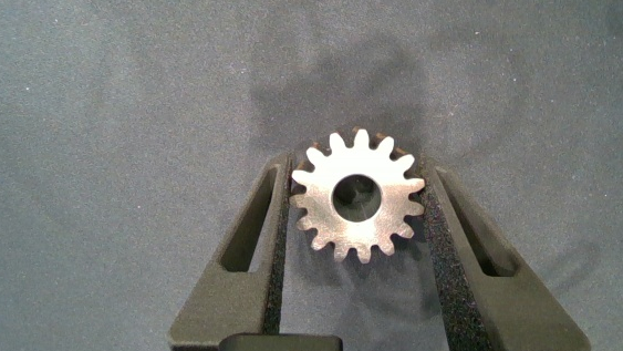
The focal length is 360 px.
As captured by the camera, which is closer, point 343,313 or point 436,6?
point 436,6

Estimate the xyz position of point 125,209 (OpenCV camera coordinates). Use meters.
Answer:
(-0.073, 0.014, 0.144)

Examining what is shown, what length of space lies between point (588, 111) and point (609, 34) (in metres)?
0.027

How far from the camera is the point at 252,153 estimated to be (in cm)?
13.7

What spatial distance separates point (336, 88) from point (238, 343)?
0.312 ft

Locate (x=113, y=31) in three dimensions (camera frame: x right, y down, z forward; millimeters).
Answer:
(-71, -51, 130)

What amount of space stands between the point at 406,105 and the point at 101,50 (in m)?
0.113

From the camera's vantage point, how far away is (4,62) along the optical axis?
0.437ft

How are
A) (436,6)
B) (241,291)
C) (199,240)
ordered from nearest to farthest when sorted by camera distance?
(241,291), (436,6), (199,240)

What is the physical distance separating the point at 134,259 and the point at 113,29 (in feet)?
0.290

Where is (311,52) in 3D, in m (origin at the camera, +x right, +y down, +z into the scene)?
(0.000, -0.044, 0.129)

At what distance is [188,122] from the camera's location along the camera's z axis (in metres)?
0.136

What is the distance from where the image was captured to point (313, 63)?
5.11 inches

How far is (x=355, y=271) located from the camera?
0.480ft

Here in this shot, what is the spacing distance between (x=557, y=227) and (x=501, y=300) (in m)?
0.093

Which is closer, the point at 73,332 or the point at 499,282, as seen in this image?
the point at 499,282

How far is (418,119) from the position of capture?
132mm

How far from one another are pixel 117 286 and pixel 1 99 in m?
0.083

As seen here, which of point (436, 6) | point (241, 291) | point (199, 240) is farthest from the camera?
point (199, 240)

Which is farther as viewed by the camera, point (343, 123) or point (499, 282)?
point (343, 123)

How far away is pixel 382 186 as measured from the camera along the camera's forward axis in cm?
11.0

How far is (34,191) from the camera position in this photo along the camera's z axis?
143 millimetres

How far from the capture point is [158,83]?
133 millimetres
